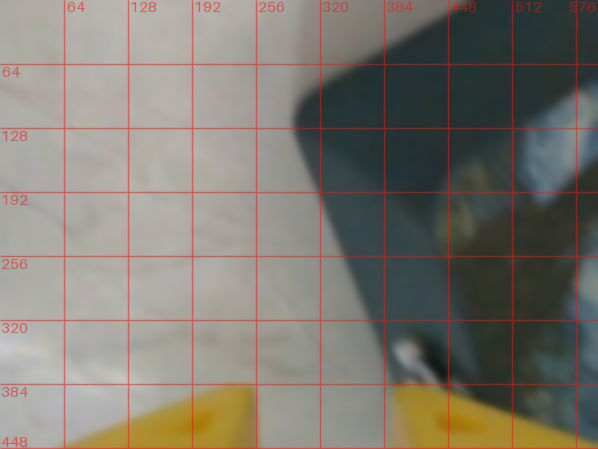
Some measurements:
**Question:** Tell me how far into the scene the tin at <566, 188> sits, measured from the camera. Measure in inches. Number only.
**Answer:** 7.3

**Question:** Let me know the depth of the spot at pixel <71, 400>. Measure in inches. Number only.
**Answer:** 9.1

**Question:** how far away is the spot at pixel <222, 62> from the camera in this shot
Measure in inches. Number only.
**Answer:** 8.2

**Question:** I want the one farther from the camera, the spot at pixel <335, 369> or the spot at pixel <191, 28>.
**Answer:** spot at pixel <335, 369>

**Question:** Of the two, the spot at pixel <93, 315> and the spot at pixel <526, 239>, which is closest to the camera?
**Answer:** spot at pixel <526, 239>

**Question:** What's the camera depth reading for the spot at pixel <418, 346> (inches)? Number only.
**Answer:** 8.8

